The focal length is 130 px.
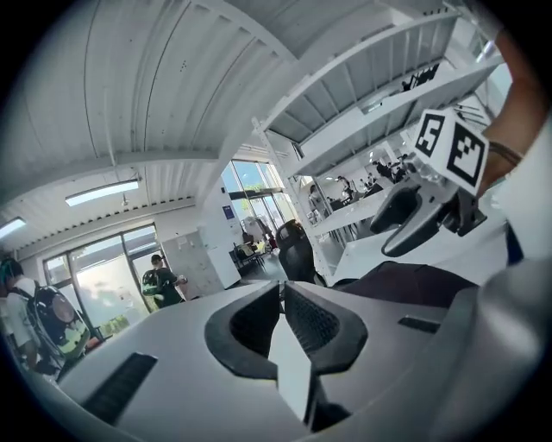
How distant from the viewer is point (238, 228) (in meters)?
4.201

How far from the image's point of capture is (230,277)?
10.197 feet

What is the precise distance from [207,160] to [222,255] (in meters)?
2.322

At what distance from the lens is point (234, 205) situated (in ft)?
14.961

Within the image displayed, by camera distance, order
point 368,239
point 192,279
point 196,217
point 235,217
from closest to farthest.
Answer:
point 368,239 < point 192,279 < point 196,217 < point 235,217

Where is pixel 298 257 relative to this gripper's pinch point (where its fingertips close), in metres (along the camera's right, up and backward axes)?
(0.140, -0.221, -0.818)

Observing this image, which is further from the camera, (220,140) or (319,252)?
(220,140)

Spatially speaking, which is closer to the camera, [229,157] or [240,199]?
[229,157]

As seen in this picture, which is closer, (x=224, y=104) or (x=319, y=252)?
(x=319, y=252)

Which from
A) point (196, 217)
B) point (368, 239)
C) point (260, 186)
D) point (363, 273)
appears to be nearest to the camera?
point (363, 273)

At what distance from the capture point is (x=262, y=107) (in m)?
1.407

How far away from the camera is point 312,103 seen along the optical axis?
2.556ft

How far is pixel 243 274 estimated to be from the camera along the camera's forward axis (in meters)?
3.518

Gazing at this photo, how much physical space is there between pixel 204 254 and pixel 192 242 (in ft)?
1.359

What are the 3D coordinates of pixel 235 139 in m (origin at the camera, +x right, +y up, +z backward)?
(-0.676, 1.282, -1.817)

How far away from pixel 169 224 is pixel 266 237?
122.55 inches

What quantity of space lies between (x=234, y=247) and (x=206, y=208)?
144.8 centimetres

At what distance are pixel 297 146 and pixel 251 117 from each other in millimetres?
880

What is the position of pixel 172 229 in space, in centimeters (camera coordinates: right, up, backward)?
(-269.6, -22.7, -279.4)

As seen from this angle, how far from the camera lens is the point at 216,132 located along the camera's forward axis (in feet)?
5.703

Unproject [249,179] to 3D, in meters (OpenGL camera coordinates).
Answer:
(-1.293, 1.845, -5.607)

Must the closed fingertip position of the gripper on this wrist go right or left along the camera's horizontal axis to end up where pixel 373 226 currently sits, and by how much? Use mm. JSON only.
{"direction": "right", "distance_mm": 153}

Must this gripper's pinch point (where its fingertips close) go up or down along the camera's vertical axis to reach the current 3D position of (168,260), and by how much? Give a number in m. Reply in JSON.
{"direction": "down", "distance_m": 0.819}

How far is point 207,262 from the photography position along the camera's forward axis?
2865 millimetres

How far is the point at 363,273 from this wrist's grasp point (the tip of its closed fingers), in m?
0.835

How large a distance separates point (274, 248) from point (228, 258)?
2019 mm

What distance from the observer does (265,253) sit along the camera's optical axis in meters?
4.511
